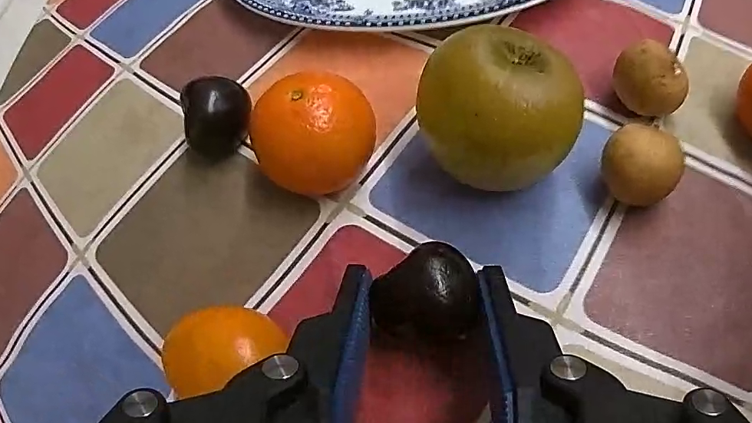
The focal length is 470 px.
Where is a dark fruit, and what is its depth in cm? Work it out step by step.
Position in the image: (427, 289)
Edges: (371, 290), (478, 290)
Apparent size = 478 − 371 = 107 px
Actual size ≈ 2.6 cm
Distance = focal length × actual size / apparent size = 470 × 2.6 / 107 = 11.4 cm
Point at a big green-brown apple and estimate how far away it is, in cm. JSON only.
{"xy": [499, 107], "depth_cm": 11.8}
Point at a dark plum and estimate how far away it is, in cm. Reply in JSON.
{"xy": [216, 115], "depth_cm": 15.2}
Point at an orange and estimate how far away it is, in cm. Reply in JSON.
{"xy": [314, 132], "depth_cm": 13.4}
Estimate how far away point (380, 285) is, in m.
0.11
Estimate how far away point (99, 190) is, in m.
0.16
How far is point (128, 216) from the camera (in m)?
0.15
